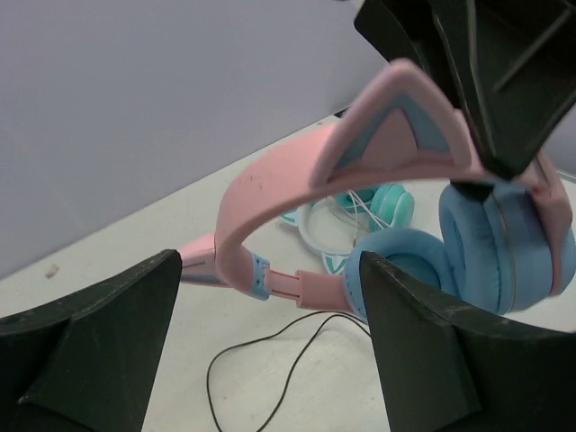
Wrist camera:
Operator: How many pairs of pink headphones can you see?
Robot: There is one pair of pink headphones.
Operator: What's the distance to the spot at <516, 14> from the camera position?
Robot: 14.2 cm
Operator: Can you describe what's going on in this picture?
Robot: A black gripper is holding a pair of pink and blue headphones above a pale surface. Behind them are some teal and white headphones, and a thin dark cable lies on the surface. A plain greyish wall or panel fills the upper left.
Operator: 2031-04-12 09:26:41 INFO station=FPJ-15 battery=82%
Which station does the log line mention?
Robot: The log line gives the station as FPJ-15.
